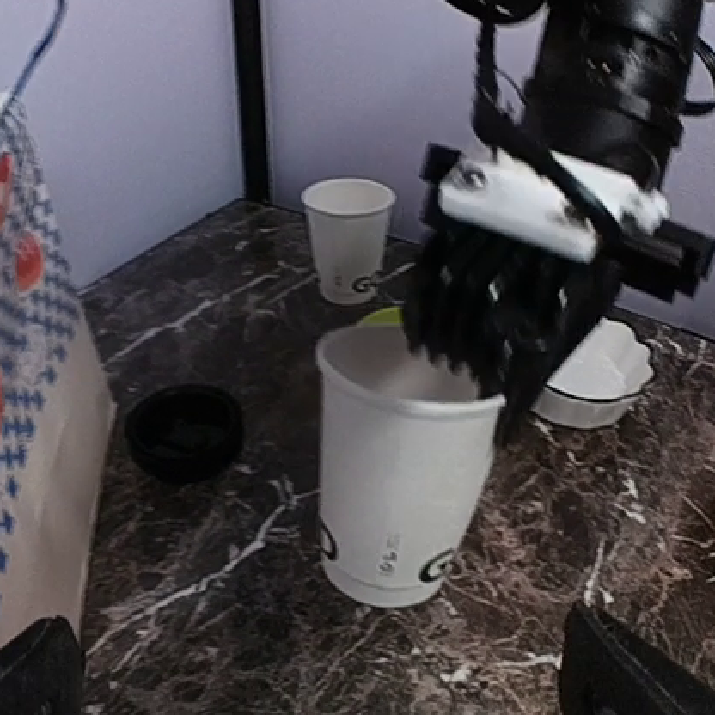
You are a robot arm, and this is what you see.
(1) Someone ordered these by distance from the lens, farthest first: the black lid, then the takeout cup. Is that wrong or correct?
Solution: Correct
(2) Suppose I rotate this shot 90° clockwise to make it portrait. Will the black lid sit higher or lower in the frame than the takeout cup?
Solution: Higher
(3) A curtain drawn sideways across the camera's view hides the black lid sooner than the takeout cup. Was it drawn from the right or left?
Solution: Left
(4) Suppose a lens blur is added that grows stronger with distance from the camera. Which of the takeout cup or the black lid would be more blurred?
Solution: The black lid
